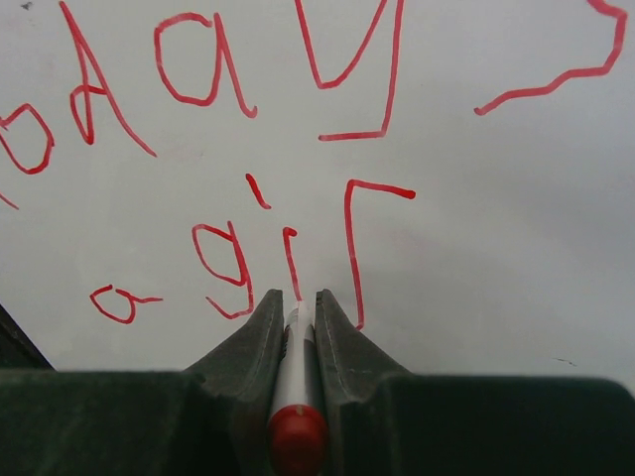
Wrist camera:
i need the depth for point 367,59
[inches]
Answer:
Looks like 6.4 inches.
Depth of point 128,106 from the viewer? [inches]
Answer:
7.5 inches or so.
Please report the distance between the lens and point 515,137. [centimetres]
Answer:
Estimated at 16.7 centimetres.
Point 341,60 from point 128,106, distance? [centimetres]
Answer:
That's roughly 9.8 centimetres.
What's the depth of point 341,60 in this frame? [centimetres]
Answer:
Depth: 16.4 centimetres.
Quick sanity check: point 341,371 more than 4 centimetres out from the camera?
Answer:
Yes.
